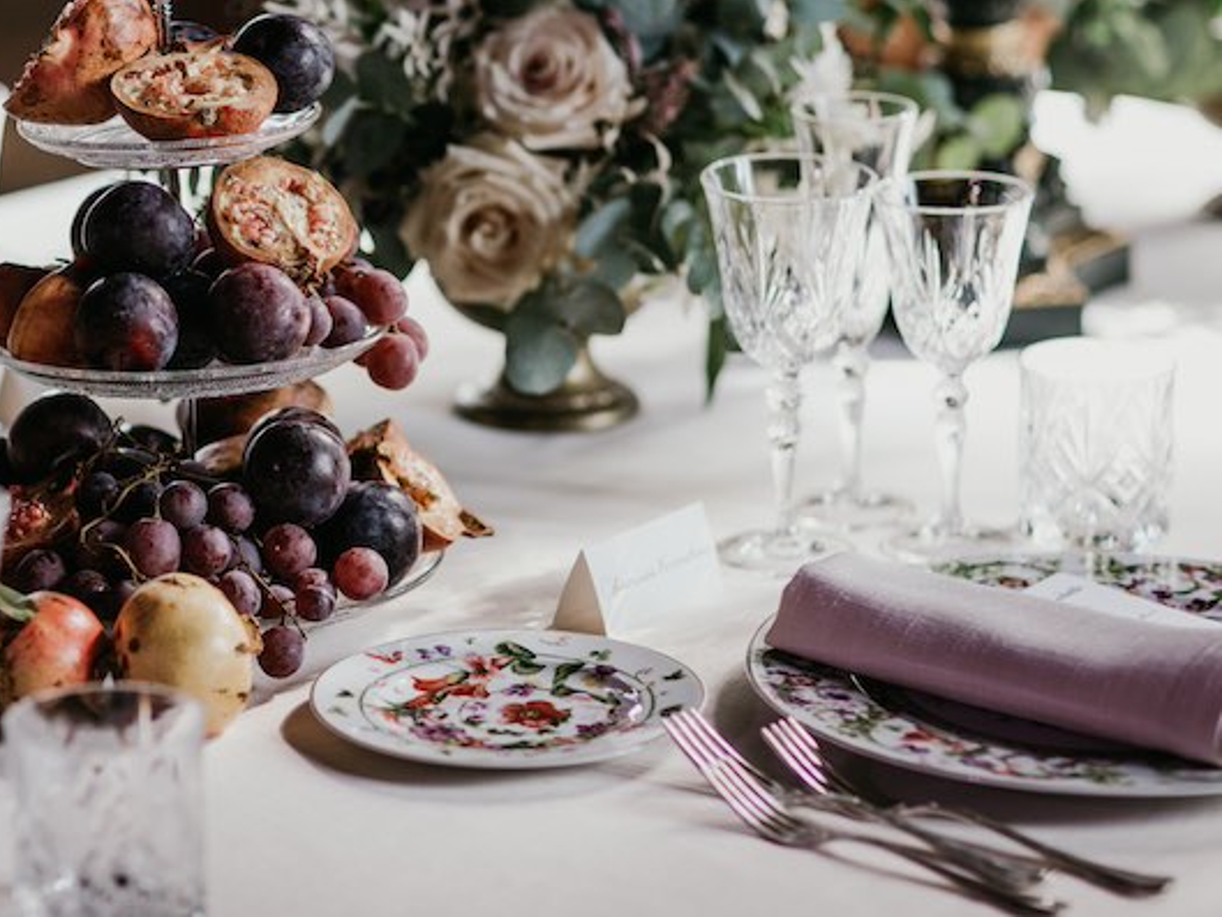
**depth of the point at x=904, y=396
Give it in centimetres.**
It's about 195.9 centimetres away.

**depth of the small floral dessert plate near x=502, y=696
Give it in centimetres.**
It's about 148.6 centimetres away.

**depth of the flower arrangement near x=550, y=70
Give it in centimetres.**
It's about 181.6 centimetres away.

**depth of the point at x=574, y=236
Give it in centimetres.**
It's about 184.2 centimetres away.

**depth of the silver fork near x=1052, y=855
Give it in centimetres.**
It's about 133.1 centimetres away.

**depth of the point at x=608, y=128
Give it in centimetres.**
It's about 184.9 centimetres away.

